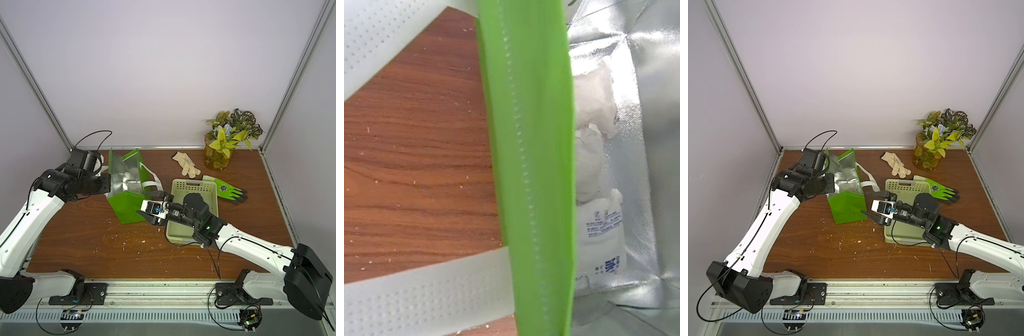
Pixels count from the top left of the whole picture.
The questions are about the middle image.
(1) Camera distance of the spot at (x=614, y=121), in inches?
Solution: roughly 12.5 inches
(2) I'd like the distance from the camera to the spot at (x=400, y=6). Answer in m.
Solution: roughly 0.119 metres
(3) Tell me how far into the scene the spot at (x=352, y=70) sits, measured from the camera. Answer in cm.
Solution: roughly 12.0 centimetres
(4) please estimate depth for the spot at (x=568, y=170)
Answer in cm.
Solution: roughly 9.6 centimetres
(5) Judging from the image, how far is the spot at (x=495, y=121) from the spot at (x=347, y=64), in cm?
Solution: roughly 5.1 centimetres
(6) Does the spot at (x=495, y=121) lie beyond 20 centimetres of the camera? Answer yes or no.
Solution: no
